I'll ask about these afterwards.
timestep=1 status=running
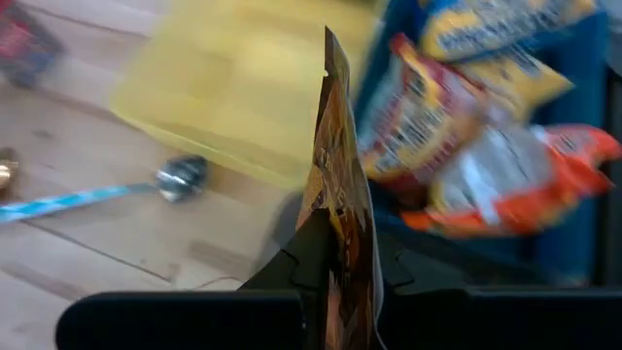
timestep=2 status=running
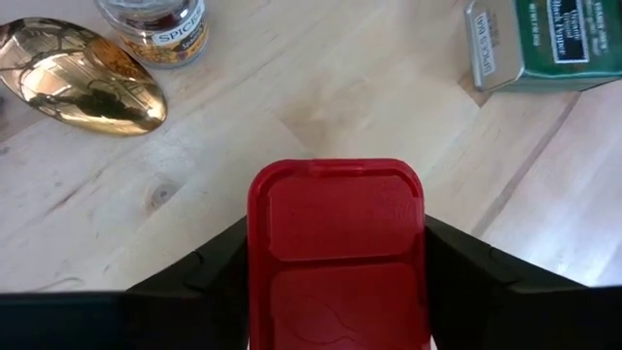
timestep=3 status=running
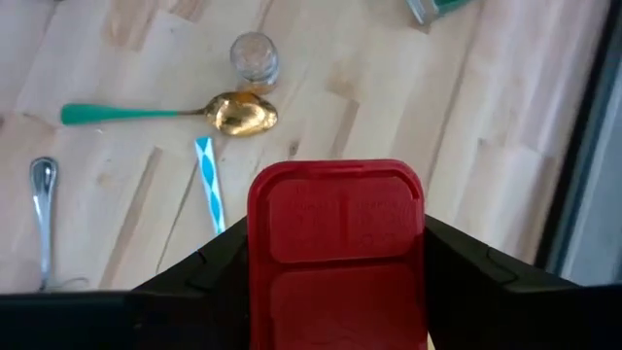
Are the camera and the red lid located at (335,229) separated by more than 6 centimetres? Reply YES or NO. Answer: YES
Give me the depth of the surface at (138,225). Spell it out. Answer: Thirty centimetres
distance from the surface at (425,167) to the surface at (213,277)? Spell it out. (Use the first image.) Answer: Twenty centimetres
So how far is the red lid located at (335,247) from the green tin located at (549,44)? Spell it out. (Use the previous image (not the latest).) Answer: Eighteen centimetres
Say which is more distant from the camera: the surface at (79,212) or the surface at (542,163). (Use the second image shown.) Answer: The surface at (542,163)
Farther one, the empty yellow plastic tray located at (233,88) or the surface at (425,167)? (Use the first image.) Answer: The empty yellow plastic tray located at (233,88)
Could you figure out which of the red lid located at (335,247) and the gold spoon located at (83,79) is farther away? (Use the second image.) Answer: The gold spoon
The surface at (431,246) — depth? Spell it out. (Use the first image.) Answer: Twenty-four centimetres
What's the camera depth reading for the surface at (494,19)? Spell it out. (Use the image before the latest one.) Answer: Eighteen centimetres
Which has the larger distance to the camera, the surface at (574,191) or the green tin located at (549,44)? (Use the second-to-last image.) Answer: The surface at (574,191)
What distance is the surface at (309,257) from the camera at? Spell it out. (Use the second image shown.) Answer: Eight centimetres
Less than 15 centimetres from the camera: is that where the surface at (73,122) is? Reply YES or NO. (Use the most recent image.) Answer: NO
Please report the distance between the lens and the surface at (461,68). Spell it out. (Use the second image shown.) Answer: Nineteen centimetres
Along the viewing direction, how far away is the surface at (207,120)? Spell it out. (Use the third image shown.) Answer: Thirty-one centimetres
